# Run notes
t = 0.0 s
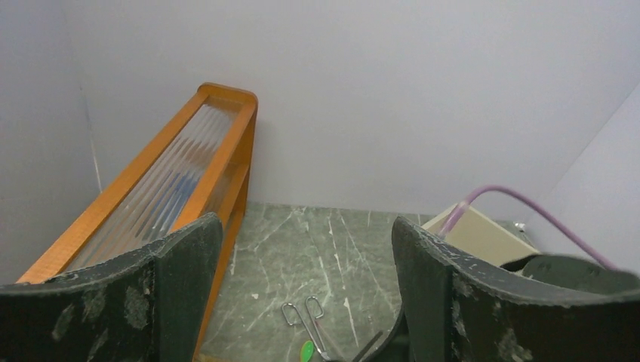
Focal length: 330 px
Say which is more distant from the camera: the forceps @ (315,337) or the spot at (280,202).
the spot at (280,202)
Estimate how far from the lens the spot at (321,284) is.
about 66.6cm
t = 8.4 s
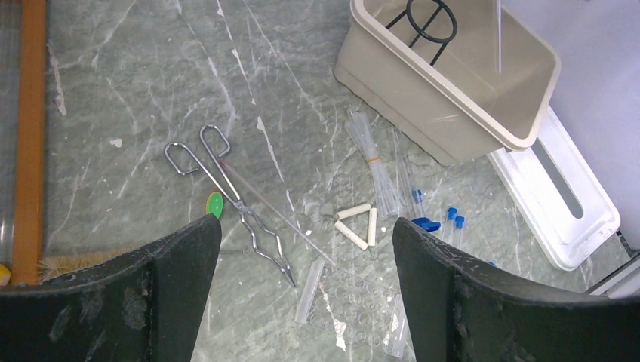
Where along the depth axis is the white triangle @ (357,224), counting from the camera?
about 45.7cm
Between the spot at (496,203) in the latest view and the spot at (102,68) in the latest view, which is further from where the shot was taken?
the spot at (496,203) in the latest view
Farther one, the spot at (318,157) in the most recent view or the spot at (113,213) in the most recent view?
the spot at (318,157) in the most recent view
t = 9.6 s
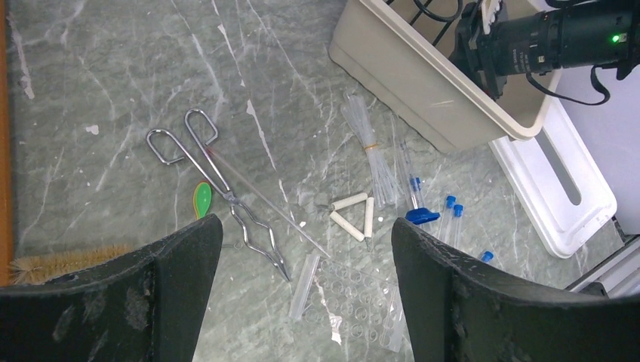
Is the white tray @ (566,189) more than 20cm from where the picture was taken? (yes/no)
yes
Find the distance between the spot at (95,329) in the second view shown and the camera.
about 6.6cm
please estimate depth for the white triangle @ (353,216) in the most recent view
about 43.8cm
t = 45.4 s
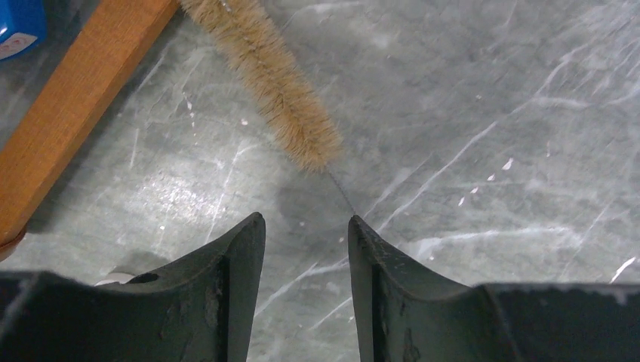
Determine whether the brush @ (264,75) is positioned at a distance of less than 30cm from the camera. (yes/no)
yes
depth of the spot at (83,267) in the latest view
about 17.1cm
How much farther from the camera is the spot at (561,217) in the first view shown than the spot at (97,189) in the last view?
75.0cm
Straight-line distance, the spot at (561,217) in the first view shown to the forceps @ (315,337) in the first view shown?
about 79.0cm
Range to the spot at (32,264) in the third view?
about 29.1cm
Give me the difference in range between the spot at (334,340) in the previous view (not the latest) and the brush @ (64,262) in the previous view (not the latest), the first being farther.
about 8.7cm
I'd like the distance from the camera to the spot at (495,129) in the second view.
about 39.4cm
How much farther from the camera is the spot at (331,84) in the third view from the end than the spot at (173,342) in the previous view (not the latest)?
41.5cm
